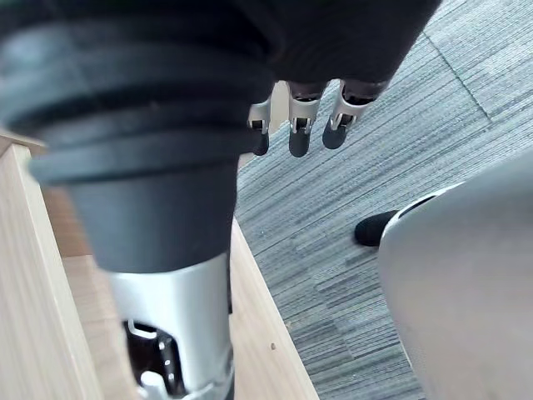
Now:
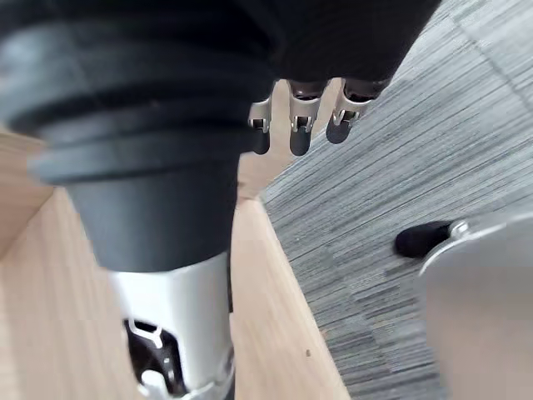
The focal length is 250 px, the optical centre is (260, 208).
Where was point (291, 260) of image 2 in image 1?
[256, 254]
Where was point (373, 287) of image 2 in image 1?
[335, 276]
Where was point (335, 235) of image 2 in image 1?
[299, 227]
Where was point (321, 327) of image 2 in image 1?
[285, 319]
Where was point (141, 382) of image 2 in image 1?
on the gripper
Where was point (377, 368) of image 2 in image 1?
[339, 355]
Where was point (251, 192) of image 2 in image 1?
hidden
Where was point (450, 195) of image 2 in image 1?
[405, 186]
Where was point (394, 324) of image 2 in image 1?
[355, 311]
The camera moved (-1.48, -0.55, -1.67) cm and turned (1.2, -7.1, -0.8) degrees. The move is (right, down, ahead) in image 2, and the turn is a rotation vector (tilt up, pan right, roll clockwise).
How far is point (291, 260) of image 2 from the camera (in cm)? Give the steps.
Match in image 1: (256, 254)
Lens distortion: small
With the camera's turn undone = (256, 254) rotated by (-1.2, 7.1, 0.8) degrees = (286, 260)
Shift in x = 286 - 291 = -5 px, too small to triangulate
Depth ≈ 68.4 cm
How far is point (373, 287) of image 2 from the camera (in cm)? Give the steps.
Match in image 1: (335, 276)
Lens distortion: small
With the camera's turn undone = (335, 276) rotated by (-1.2, 7.1, 0.8) degrees = (370, 286)
Shift in x = 370 - 373 = -3 px, too small to triangulate
Depth ≈ 57.2 cm
